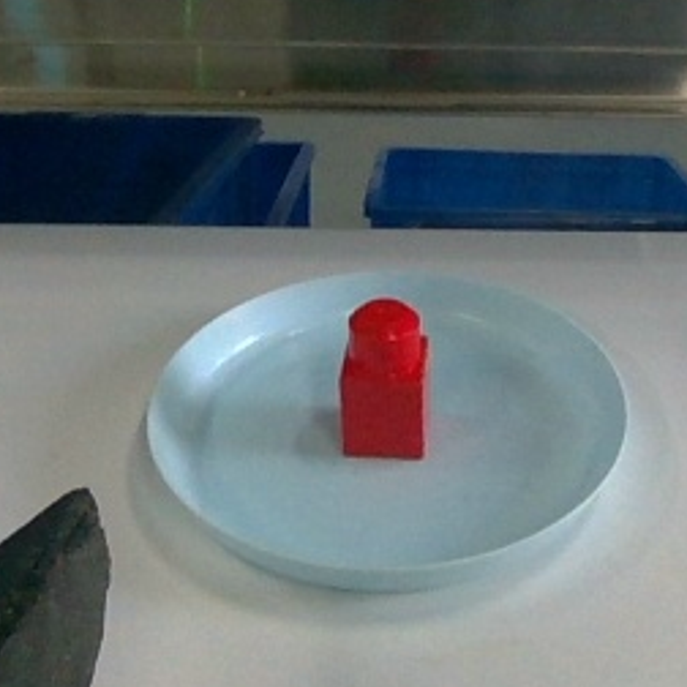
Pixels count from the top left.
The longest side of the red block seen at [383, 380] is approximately 6.1 centimetres.
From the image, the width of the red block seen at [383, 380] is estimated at 3.1 centimetres.
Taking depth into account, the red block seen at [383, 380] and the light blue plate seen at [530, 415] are 7.4 centimetres apart.
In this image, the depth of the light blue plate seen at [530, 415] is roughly 43.8 centimetres.
